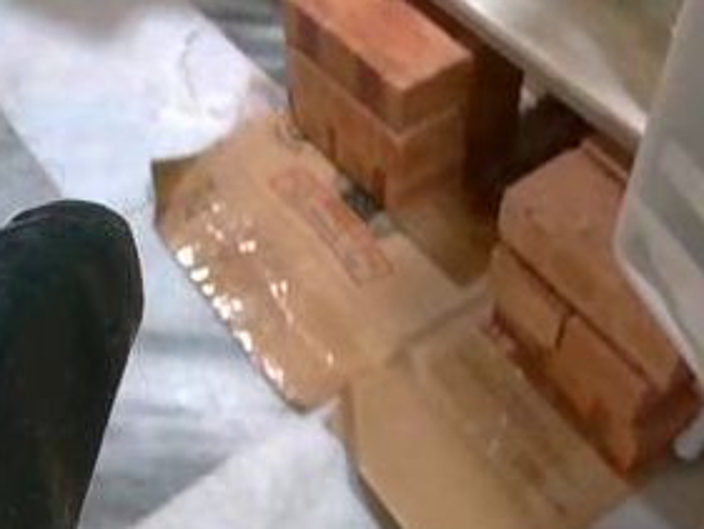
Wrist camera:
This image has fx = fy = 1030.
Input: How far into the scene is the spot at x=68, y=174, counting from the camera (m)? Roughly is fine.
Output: 1.13 meters
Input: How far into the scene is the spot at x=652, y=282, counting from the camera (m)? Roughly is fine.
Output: 0.65 meters
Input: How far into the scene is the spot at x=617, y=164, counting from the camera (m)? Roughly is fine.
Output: 0.85 meters
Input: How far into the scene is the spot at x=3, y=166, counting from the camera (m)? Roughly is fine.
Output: 1.14 meters
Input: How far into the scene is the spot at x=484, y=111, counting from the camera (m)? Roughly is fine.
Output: 1.02 meters
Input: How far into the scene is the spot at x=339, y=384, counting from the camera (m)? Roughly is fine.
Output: 0.95 meters
